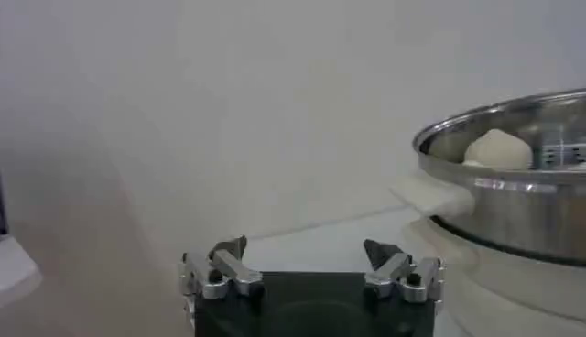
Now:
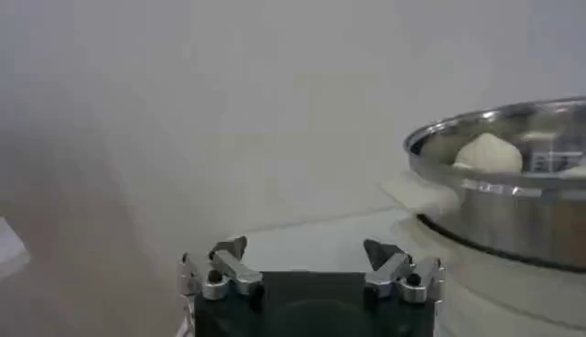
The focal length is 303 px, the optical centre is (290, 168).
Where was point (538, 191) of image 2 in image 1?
[553, 187]
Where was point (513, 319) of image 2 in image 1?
[533, 316]
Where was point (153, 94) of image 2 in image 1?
[158, 105]
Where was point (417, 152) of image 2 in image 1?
[426, 151]
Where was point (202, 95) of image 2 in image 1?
[207, 103]
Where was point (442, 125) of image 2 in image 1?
[449, 122]
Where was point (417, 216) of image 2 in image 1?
[431, 217]
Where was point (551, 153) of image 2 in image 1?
[562, 146]
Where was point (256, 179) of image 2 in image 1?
[264, 185]
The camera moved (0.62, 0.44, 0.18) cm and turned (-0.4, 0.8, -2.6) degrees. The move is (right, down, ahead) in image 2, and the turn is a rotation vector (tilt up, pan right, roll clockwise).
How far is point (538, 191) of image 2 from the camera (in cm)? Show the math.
Match in image 1: (553, 187)
Lens distortion: small
Without the rotation = (553, 187) rotated by (0.4, -0.8, 2.6) degrees = (544, 196)
Parallax in x = 544 - 538 = 6 px, too small to triangulate
Depth ≈ 20.5 cm
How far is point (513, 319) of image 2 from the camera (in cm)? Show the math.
Match in image 1: (533, 316)
Lens distortion: small
Without the rotation = (533, 316) rotated by (0.4, -0.8, 2.6) degrees = (519, 322)
Parallax in x = 519 - 513 = 6 px, too small to triangulate
Depth ≈ 25.6 cm
